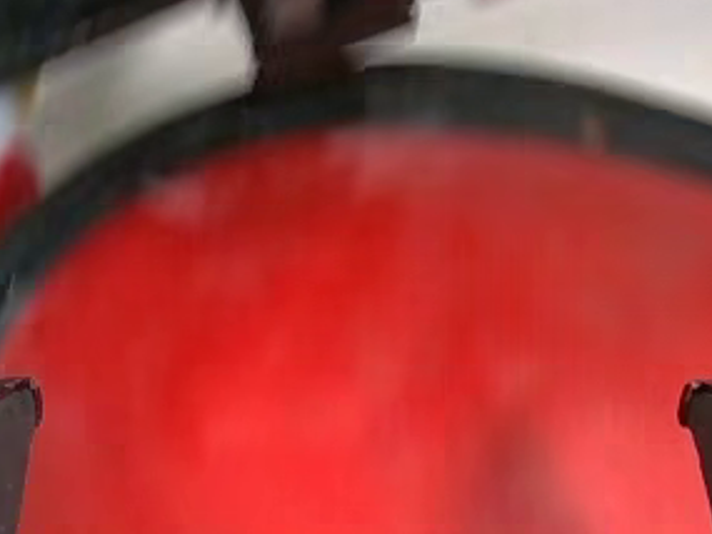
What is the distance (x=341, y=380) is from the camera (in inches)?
6.17

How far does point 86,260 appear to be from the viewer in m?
0.162

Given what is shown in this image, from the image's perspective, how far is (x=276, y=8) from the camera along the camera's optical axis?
6.83 inches

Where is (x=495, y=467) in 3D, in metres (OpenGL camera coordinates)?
(0.021, -0.030, -0.149)

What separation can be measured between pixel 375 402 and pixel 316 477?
0.017 m

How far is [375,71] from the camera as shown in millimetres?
207

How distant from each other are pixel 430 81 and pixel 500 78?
15mm

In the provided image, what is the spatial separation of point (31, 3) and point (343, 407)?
0.263 ft

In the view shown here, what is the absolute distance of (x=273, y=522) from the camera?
0.138 metres

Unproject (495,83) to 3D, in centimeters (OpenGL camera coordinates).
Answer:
(2.9, 3.8, -21.1)

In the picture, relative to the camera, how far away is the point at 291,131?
19.1cm

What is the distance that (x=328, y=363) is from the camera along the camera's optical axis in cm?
15.9

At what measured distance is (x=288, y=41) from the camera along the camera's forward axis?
18.4 cm

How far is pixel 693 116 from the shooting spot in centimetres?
21.5

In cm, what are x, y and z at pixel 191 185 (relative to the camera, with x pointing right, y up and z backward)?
(-3.0, 1.5, -17.8)
